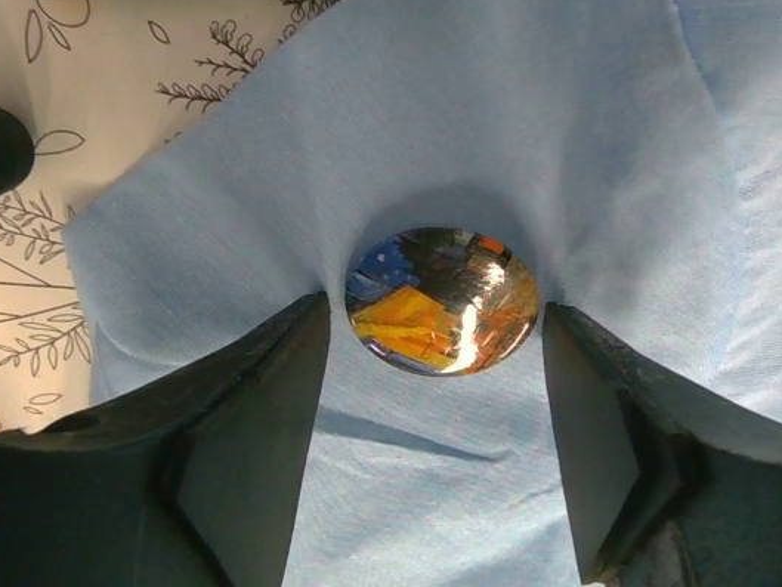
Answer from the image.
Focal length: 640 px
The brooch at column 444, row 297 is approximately 42 mm in width.
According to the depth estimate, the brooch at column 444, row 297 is 139 mm from the camera.
